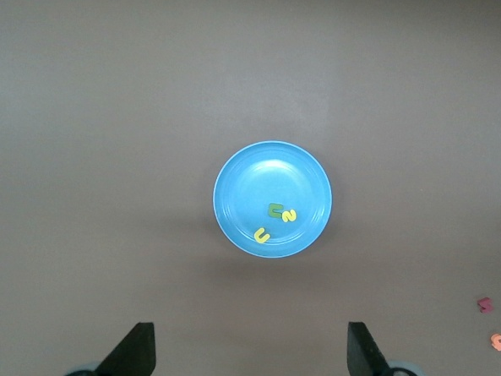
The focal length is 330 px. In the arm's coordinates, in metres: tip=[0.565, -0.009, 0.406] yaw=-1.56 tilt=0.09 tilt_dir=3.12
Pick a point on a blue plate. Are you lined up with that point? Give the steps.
Blue plate: at (273, 195)
Going straight down, the gripper lands at: (267, 199)
Error right in the picture ≈ 0.009 m
Error up in the picture ≈ 0.006 m
Picture right, in the arm's axes = (cos(yaw), sin(yaw)) = (cos(-1.56), sin(-1.56)) = (0.011, -1.000)
Picture up, in the arm's axes = (-sin(yaw), cos(yaw)) = (1.000, 0.011)
Move = error right × picture right + error up × picture up = 0.009 × (0.011, -1.000) + 0.006 × (1.000, 0.011) = (0.006, -0.009) m
Goal = tip + move = (0.565, -0.009) + (0.006, -0.009) = (0.571, -0.018) m
Distance to move = √(0.006² + (-0.009)²) = 0.011 m
Lined up (within 0.02 m)? 0.011 < 0.02, so yes
